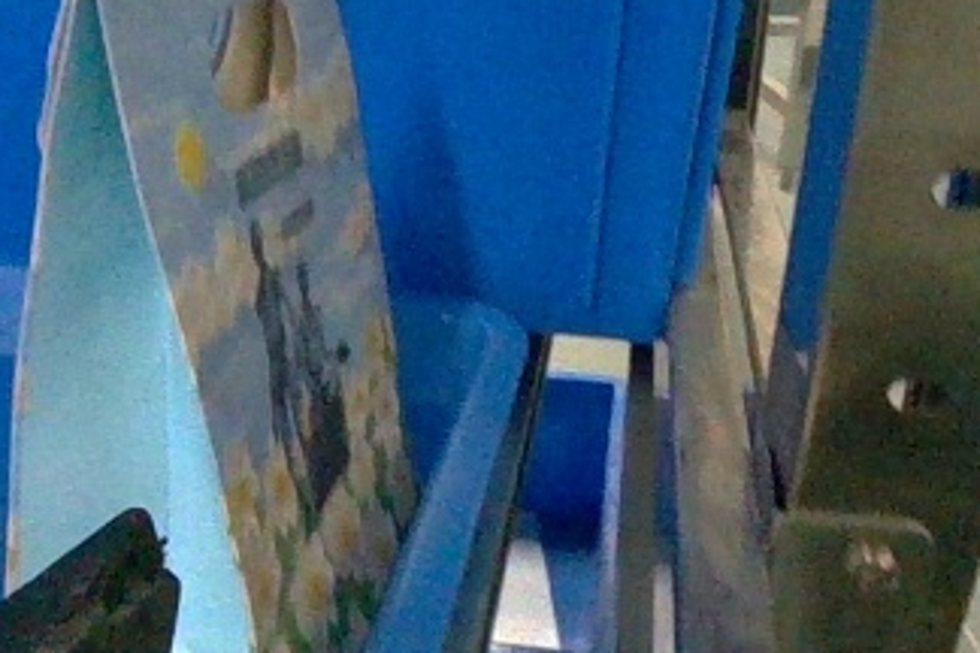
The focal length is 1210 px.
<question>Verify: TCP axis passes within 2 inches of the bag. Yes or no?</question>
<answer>No</answer>
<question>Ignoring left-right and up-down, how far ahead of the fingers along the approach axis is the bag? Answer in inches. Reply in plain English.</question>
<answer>Depth-wise, along the approach, the bag lies in front of the fingers by 3.9 inches.</answer>
